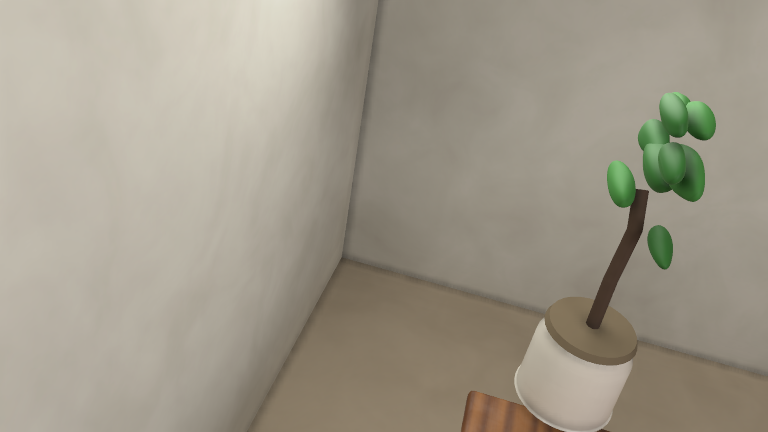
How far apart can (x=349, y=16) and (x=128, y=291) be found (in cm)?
137.4

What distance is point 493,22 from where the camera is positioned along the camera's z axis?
253.3 centimetres

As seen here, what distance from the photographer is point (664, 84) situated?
2491 mm

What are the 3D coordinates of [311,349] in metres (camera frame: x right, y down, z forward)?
(-0.312, 0.574, 2.743)

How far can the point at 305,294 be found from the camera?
8.893 feet

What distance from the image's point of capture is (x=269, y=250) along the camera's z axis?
2031 millimetres

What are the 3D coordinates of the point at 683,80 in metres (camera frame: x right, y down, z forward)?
(1.158, -0.524, 2.466)

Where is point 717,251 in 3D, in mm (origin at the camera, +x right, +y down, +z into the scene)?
(1457, 155, 2786)

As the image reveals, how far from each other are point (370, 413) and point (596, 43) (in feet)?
5.551

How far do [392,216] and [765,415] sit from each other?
1890 mm

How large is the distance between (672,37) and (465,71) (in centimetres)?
79.3

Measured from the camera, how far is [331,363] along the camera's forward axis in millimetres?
2693

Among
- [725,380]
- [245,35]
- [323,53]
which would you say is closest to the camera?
[245,35]

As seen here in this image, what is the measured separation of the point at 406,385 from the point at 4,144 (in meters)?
2.096

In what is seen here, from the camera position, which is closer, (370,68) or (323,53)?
(323,53)

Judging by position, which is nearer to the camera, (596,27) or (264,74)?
(264,74)

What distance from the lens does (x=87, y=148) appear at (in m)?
0.968

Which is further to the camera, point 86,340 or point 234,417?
point 234,417

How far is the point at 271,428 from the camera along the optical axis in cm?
237.9

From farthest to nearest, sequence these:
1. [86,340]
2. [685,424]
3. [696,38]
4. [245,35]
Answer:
[685,424] → [696,38] → [245,35] → [86,340]

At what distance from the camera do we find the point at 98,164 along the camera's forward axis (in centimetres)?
100.7

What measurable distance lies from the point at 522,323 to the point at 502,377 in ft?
1.311

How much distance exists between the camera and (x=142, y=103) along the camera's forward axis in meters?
1.084
